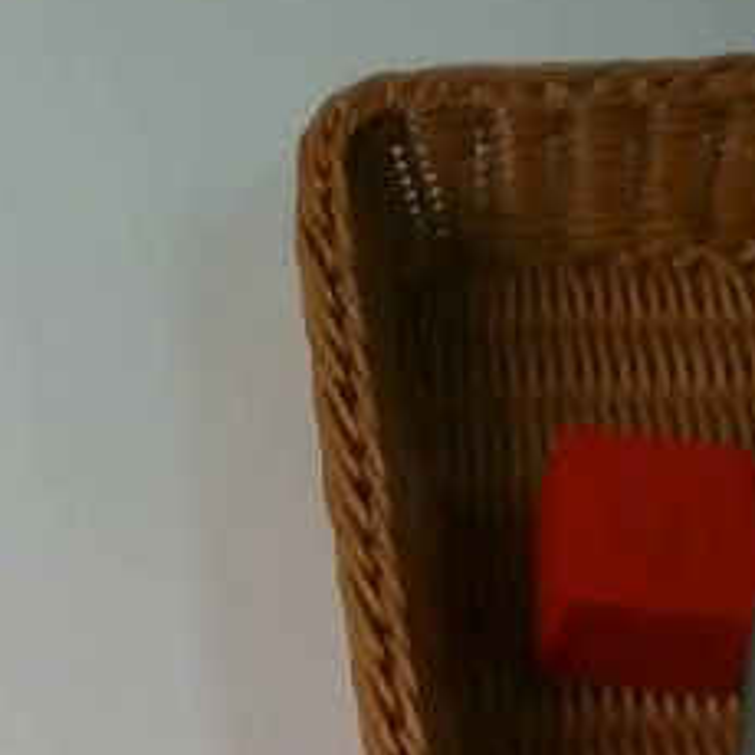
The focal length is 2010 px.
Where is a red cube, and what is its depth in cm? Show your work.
Pixel: (651, 526)
Opposite edges: (634, 684), (667, 440)
Span in pixels = sqrt((667 - 634)^2 + (684 - 440)^2) = 246 px
Physical span: about 6.5 cm
Depth = focal length * physical span / span in pixels = 2010 * 6.5 / 246 = 53.1 cm
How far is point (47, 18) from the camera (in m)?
0.691
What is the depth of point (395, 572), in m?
0.497
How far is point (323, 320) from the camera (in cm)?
53.9
